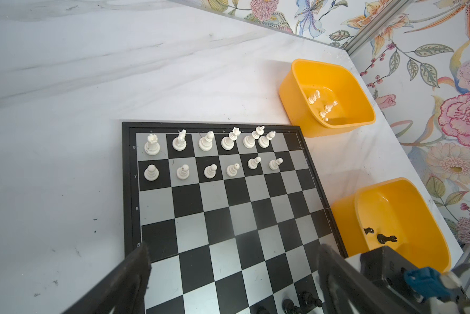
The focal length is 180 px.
1. How much left-right adjustment before the fingers are lined up with the board at (x=234, y=235)?
0.2 centimetres to the right, roughly.
2. Give me the depth of the board at (x=234, y=235).
It's 23.3 centimetres away.
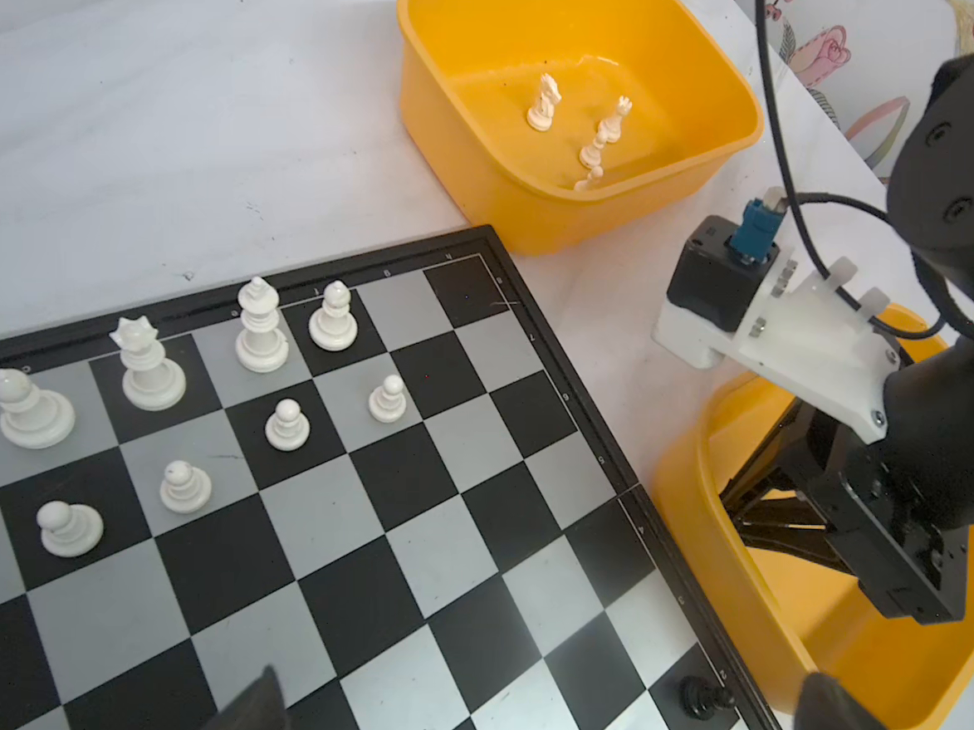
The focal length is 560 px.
3. How much left-right adjustment before the fingers are lined up with the board at (x=444, y=565)?
3.9 centimetres to the left, roughly.
4. Give me the depth of the board at (x=444, y=565).
It's 23.3 centimetres away.
